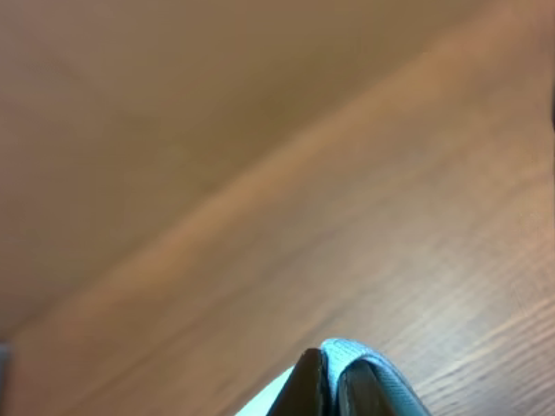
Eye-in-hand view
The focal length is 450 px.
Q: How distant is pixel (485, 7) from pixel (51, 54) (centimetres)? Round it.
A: 56 cm
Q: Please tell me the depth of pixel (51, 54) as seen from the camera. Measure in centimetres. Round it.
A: 44 cm
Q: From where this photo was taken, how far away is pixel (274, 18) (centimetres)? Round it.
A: 51 cm
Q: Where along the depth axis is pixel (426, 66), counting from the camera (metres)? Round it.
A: 0.62 m
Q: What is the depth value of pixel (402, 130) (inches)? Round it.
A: 23 in
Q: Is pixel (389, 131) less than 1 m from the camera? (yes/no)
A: yes
